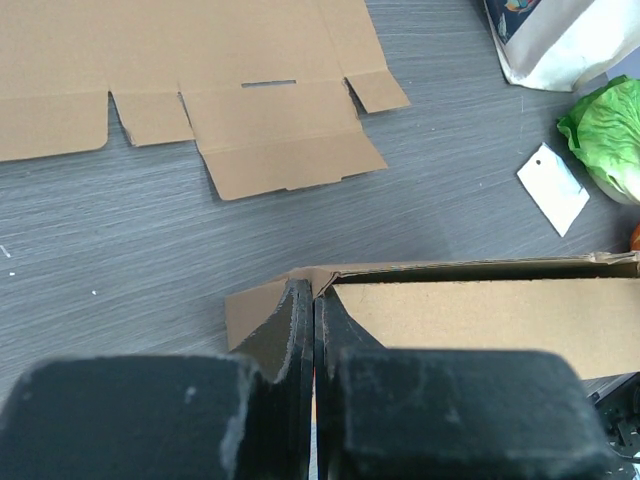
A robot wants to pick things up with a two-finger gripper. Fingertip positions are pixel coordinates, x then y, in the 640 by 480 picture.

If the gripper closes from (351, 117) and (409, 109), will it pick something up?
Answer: Yes

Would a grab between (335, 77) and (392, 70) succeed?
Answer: No

